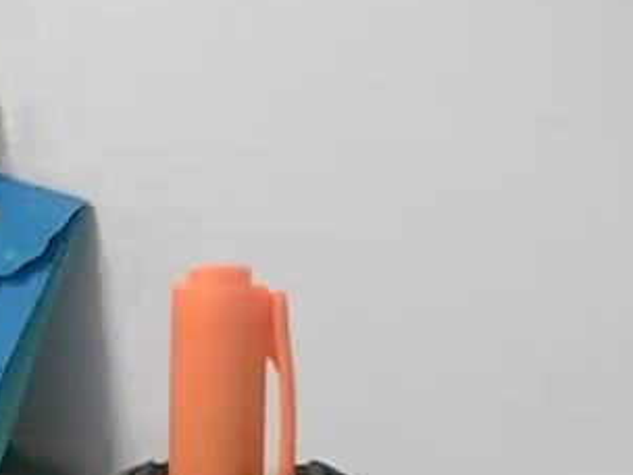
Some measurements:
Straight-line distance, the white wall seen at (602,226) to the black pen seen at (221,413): 13.3 in.
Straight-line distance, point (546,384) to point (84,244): 12.0 in.
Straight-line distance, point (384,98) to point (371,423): 7.1 in.
